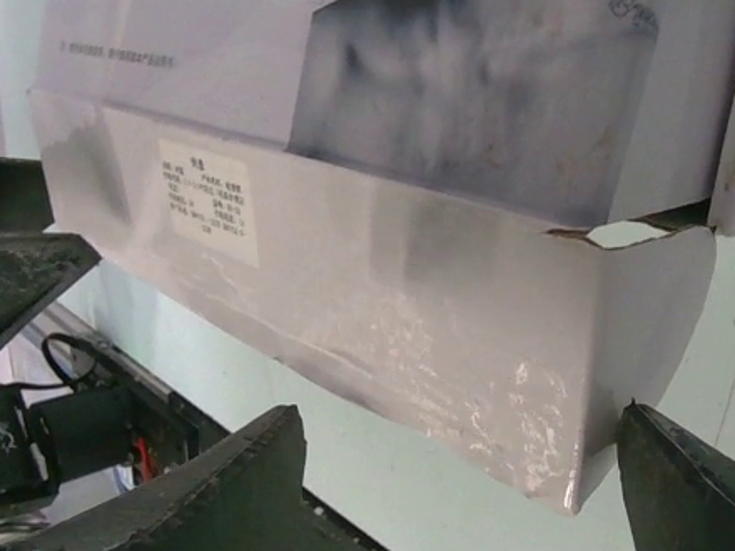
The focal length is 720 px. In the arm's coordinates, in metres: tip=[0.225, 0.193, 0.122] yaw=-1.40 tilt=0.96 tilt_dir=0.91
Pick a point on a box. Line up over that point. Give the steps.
Box: at (411, 139)
Spot straight below the gripper: (468, 413)
Error right in the image ≈ -0.014 m
Error up in the image ≈ 0.056 m
Image right, in the arm's axes = (cos(yaw), sin(yaw)) = (cos(-1.40), sin(-1.40)) = (0.170, -0.985)
Image up, in the arm's axes = (-sin(yaw), cos(yaw)) = (0.985, 0.170)
Move = error right * image right + error up * image up = -0.014 * (0.170, -0.985) + 0.056 * (0.985, 0.170) = (0.053, 0.023) m
Goal = tip + move = (0.225, 0.193) + (0.053, 0.023) = (0.278, 0.216) m
Length of the move = sqrt(0.053^2 + 0.023^2) = 0.058 m
Lined up already (within 0.02 m)? 0.058 >= 0.02, so no
